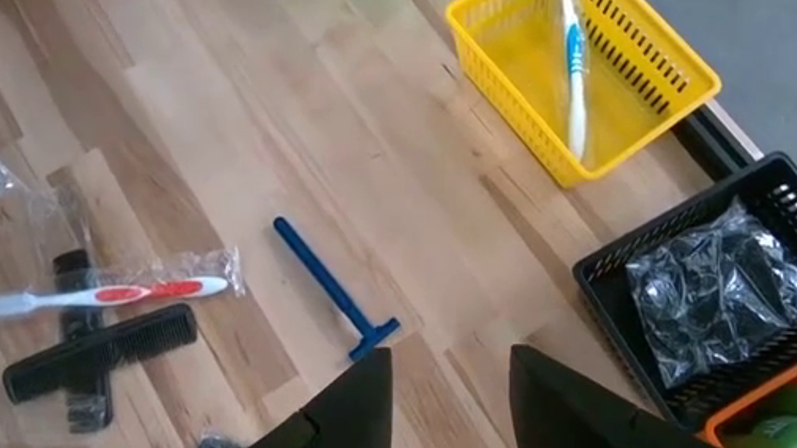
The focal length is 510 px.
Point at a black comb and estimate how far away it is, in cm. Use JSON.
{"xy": [131, 341], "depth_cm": 34.3}
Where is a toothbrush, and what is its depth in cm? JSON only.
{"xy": [14, 305], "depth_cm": 35.2}
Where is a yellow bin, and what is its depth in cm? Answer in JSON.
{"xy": [649, 79], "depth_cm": 35.8}
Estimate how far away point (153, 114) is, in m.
0.39
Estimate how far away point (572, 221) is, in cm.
36.0
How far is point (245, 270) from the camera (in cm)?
35.8
